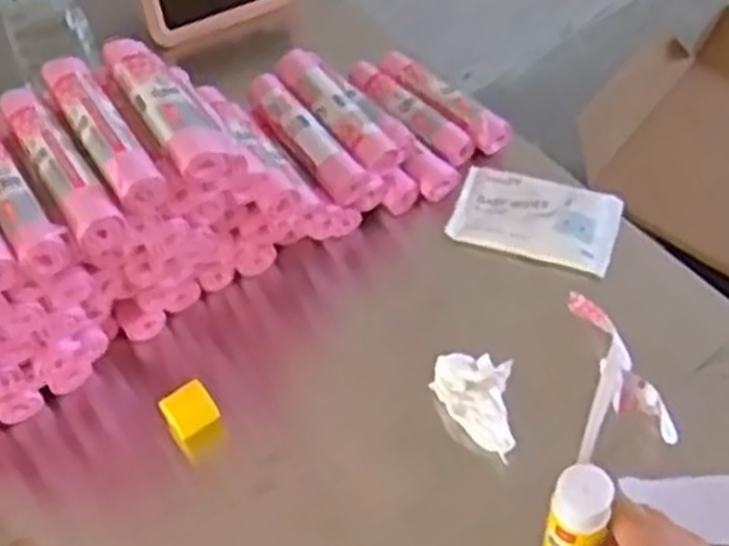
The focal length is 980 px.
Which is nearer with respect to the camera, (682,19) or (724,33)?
(724,33)

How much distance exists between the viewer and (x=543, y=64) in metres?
1.582

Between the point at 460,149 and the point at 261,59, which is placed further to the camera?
the point at 261,59

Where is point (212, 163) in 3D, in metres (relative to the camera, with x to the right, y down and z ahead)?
(-0.090, -0.064, 0.575)

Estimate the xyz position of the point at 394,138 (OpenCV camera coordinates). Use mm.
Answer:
(22, -100, 725)

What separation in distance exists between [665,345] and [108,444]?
40.0 centimetres

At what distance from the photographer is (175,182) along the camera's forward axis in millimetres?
581

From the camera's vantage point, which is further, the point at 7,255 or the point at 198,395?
the point at 198,395

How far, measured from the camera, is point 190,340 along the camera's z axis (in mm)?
735

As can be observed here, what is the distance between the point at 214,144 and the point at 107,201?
2.80 inches

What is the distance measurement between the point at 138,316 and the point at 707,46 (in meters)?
1.074

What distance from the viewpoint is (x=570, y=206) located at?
28.43 inches

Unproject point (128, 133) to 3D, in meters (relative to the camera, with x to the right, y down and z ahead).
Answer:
(-0.140, -0.083, 0.580)

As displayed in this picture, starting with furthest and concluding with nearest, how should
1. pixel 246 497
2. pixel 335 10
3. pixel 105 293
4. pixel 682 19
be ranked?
pixel 682 19 → pixel 335 10 → pixel 246 497 → pixel 105 293

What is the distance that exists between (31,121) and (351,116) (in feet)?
0.768

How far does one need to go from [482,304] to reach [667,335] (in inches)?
5.46

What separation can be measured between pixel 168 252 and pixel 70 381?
127mm

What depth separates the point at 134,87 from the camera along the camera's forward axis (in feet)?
1.970

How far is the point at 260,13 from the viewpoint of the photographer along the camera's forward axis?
91.1 cm

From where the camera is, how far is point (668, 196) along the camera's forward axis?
1.302 m

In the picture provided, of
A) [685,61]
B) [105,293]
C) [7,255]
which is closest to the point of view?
[7,255]

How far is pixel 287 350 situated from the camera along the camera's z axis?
0.799 meters

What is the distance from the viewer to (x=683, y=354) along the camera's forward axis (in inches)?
26.19
